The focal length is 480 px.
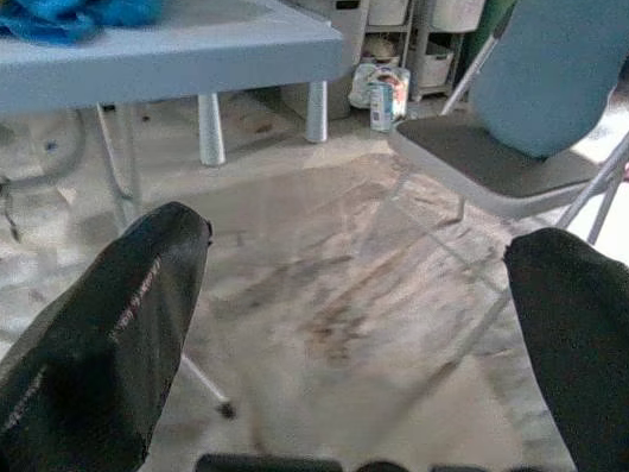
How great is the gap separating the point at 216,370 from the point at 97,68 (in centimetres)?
76.2

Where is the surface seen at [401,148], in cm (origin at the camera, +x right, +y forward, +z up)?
(19.2, 107.1, 19.5)

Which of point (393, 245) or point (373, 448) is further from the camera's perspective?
point (393, 245)

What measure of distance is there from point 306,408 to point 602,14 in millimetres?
946

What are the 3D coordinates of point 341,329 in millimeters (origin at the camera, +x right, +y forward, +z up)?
(61, 1134, -220)

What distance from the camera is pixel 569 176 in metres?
0.962

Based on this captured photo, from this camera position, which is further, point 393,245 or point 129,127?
point 393,245

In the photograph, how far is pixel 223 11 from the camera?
546 millimetres

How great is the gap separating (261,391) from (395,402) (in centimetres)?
27.5

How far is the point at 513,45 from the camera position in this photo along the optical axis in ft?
3.415

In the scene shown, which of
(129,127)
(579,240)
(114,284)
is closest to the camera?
(114,284)

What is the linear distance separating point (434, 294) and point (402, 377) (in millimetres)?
282

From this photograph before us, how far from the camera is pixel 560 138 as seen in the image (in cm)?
99.1

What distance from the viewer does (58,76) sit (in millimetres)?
383

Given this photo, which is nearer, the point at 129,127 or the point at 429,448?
the point at 129,127

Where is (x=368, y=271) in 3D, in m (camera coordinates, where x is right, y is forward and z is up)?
(0.142, 1.293, -0.095)

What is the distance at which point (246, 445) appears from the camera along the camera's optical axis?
35.54 inches

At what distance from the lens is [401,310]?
1.193 m

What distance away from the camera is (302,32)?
1.605ft

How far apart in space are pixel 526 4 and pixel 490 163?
36.2 cm

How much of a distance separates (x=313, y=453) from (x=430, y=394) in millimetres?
278

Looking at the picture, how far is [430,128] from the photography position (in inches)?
43.21

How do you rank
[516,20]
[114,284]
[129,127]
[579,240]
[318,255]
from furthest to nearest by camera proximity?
[318,255] > [516,20] > [129,127] > [579,240] > [114,284]
